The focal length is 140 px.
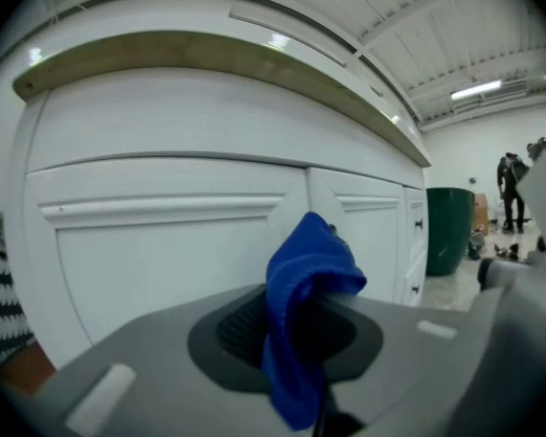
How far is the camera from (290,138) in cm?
13.2

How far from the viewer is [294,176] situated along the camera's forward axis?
0.449ft

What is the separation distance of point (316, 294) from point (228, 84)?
0.618 ft

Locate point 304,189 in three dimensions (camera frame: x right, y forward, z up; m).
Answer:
(0.031, 0.141, 0.029)

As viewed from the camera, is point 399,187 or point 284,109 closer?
point 284,109

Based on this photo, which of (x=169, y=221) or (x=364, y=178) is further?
(x=364, y=178)

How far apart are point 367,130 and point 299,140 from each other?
0.557 ft

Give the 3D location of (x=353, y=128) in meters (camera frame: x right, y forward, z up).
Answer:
(0.124, 0.181, 0.138)

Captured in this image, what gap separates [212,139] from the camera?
10.1cm

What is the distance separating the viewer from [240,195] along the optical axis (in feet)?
0.38

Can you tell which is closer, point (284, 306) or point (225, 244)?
point (284, 306)

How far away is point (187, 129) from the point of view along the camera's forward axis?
9.2 centimetres

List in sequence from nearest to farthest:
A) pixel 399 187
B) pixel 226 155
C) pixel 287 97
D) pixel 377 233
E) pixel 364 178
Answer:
pixel 226 155
pixel 287 97
pixel 364 178
pixel 377 233
pixel 399 187

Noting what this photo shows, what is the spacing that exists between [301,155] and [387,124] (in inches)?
8.20

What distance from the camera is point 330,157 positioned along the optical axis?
0.513 ft

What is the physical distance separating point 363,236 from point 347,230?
0.142 ft

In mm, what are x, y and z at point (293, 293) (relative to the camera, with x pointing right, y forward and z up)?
(13, 85, -48)

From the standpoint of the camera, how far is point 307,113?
0.464 feet

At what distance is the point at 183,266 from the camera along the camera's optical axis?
0.10 metres

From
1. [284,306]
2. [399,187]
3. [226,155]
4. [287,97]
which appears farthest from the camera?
[399,187]

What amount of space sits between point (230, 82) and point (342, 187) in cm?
16.7

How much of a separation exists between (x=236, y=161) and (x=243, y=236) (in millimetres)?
63

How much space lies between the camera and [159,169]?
86 millimetres
